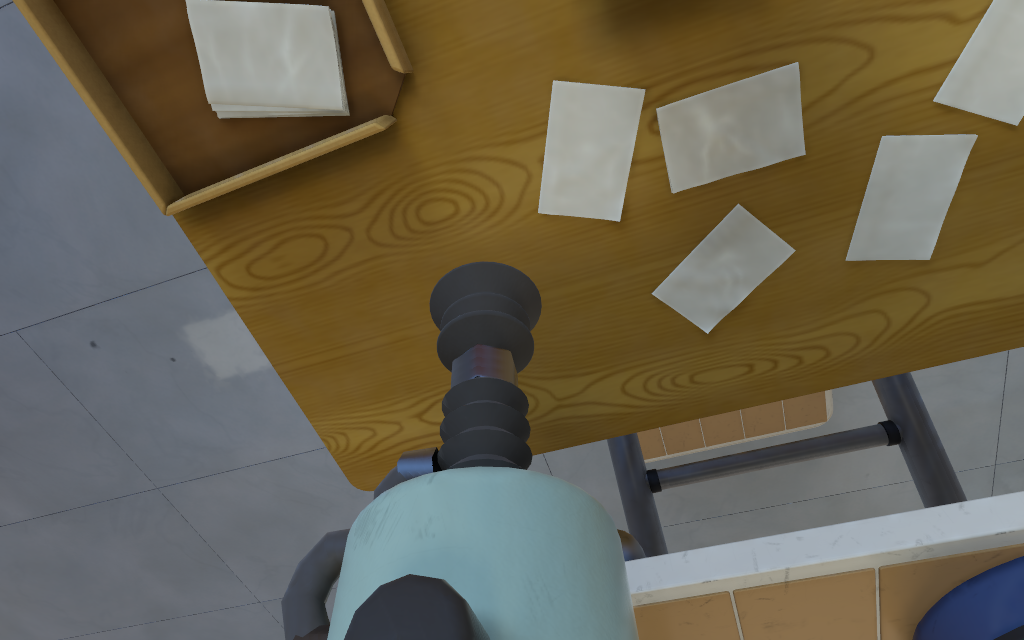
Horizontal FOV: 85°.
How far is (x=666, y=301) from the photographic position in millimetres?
503

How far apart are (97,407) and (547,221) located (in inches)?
66.22

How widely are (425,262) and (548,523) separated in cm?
44.3

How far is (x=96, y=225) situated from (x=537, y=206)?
1308 mm

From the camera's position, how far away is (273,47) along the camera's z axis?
40.2 centimetres

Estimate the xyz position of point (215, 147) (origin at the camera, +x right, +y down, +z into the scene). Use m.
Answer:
(-0.237, -0.138, 0.446)

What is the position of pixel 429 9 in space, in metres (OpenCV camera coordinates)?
(-0.059, -0.220, 0.396)

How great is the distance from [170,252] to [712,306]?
130.6 cm

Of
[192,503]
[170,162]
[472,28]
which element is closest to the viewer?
[472,28]

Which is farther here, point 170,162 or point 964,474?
point 964,474

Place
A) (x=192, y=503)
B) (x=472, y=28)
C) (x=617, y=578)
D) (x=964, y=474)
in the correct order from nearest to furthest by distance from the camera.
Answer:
(x=617, y=578) < (x=472, y=28) < (x=964, y=474) < (x=192, y=503)

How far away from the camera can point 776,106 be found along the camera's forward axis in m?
0.418

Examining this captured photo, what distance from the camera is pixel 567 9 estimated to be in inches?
15.45

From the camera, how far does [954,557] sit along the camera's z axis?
1.104 feet

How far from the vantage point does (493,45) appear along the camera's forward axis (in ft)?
1.331

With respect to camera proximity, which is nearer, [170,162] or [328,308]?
[170,162]

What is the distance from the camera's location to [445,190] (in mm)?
461

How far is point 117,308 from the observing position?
4.658ft

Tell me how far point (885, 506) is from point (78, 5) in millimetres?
2054

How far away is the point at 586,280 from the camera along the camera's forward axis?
498 millimetres

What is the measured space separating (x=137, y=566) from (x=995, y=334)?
2.424m

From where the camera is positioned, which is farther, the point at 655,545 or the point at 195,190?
the point at 655,545

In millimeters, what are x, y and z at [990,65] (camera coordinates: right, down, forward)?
(342, -182, 398)
